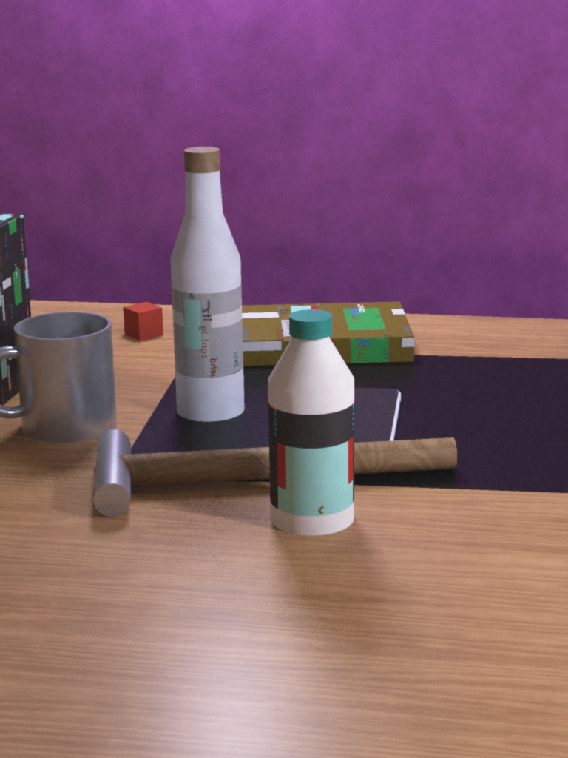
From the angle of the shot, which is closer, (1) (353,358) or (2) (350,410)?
(2) (350,410)

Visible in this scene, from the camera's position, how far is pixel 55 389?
3.776 feet

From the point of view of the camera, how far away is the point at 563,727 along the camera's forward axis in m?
0.757

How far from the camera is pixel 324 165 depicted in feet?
5.446

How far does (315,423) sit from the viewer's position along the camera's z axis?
962 mm

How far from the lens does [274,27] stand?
63.69 inches

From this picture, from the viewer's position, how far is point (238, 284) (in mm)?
1187

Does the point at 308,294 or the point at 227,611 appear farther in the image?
the point at 308,294

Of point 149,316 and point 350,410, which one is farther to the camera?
point 149,316

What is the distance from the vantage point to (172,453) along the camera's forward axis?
1071 mm

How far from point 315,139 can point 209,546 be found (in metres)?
0.792

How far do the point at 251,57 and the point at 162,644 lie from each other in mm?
954

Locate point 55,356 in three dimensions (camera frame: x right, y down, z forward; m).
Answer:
(-0.187, -0.019, 1.141)

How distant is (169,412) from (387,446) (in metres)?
0.235

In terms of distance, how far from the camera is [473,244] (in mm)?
1659

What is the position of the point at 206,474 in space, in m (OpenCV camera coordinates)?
(-0.059, 0.073, 1.066)

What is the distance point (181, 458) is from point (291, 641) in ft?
0.827
